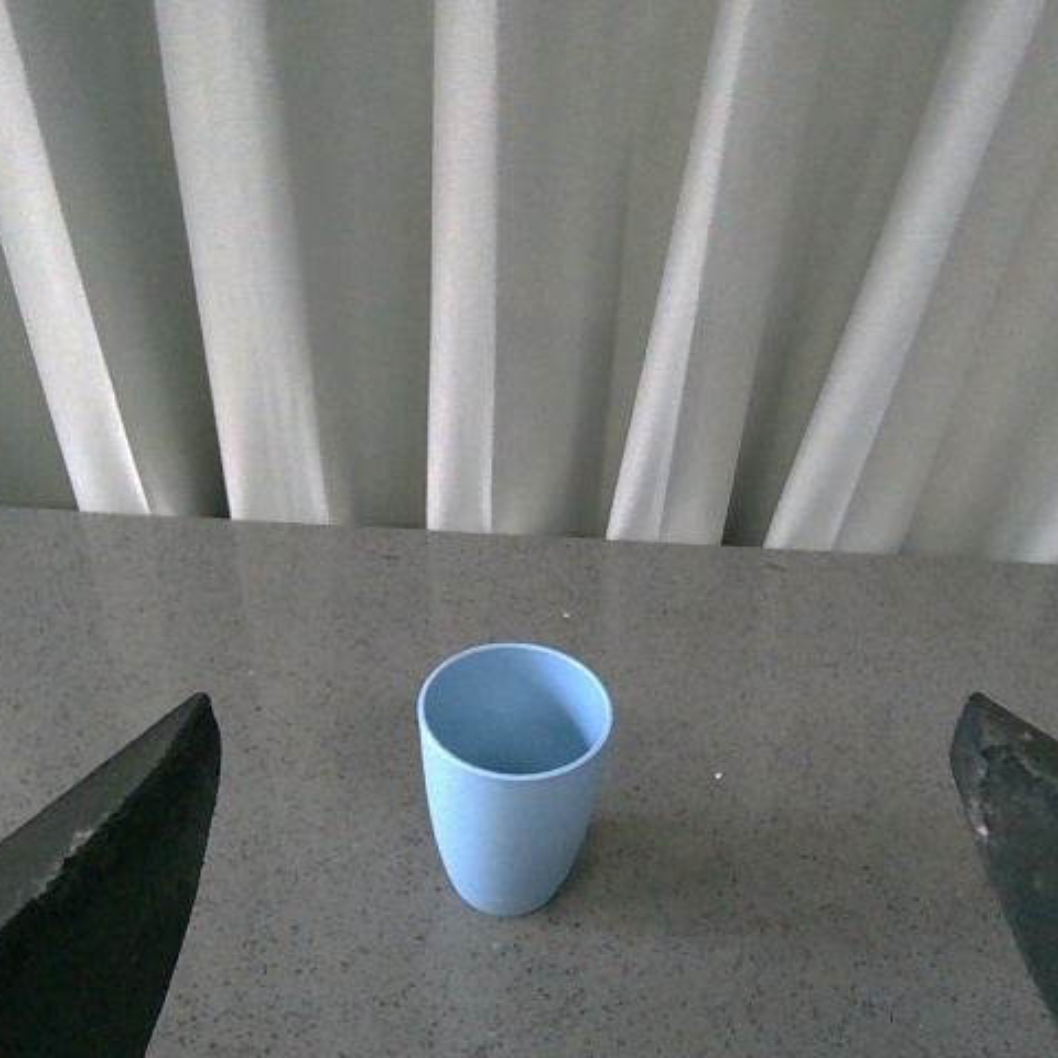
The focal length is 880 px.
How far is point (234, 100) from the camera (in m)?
0.488
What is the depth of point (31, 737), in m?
0.477
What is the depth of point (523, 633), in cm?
56.7
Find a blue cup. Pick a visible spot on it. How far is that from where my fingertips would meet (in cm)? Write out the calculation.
Where the fingertips would meet: pixel (571, 727), depth ~ 10.2 cm
Blue cup: pixel (512, 779), depth ~ 32.3 cm
Forward = object depth - fingertip depth = 32.3 - 10.2 = 22.1 cm
Right of the fingertips ~ -0.2 cm
Down from the fingertips ~ 6.6 cm
Distance = sqrt(forward**2 + right**2 + down**2) = sqrt(22.1**2 + (-0.2)**2 + 6.6**2) = 23.1 cm
